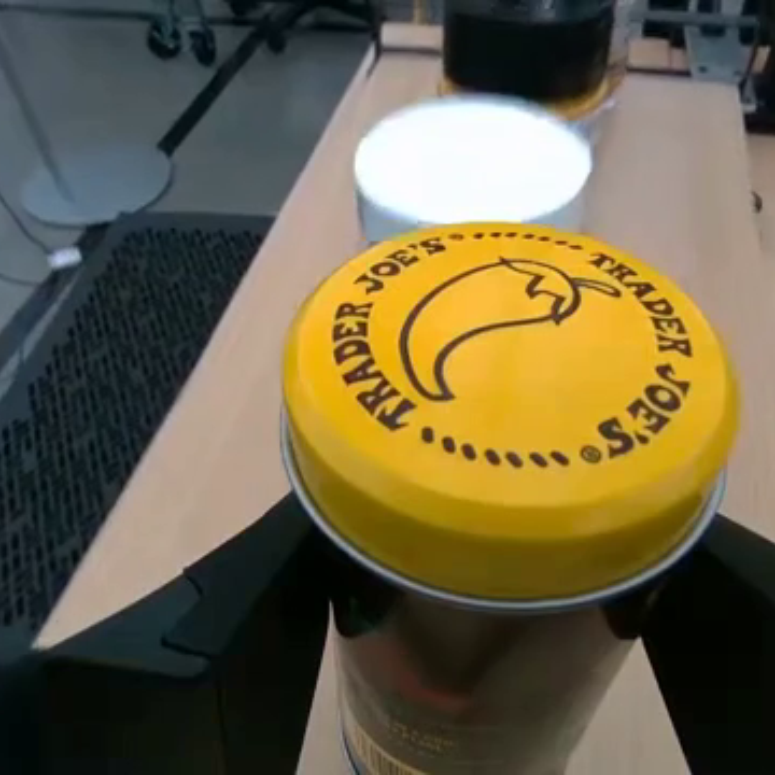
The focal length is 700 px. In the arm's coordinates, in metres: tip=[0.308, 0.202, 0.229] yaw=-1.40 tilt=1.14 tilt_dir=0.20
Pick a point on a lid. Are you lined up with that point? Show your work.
Lid: pixel (511, 390)
Going straight down, the gripper lands at: (487, 516)
Error right in the image ≈ 0.001 m
Error up in the image ≈ -0.017 m (as if seen from straight overhead; perspective puts the point's pixel above the landing spot)
Image right, in the arm's axes = (cos(yaw), sin(yaw)) = (cos(-1.40), sin(-1.40)) = (0.170, -0.985)
Image up, in the arm's axes = (-sin(yaw), cos(yaw)) = (0.985, 0.170)
Move = error right × image right + error up × image up = 0.001 × (0.170, -0.985) + (-0.017) × (0.985, 0.170) = (-0.017, -0.004) m
Goal = tip + move = (0.308, 0.202) + (-0.017, -0.004) = (0.291, 0.198) m
Distance to move = √((-0.017)² + (-0.004)²) = 0.017 m
Lined up (within 0.02 m)? 0.017 < 0.02, so yes
